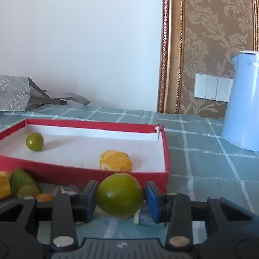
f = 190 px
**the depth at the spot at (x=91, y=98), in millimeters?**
872

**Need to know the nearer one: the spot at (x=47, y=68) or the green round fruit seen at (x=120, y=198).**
green round fruit seen at (x=120, y=198)

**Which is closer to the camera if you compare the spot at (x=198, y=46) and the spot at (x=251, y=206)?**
spot at (x=251, y=206)

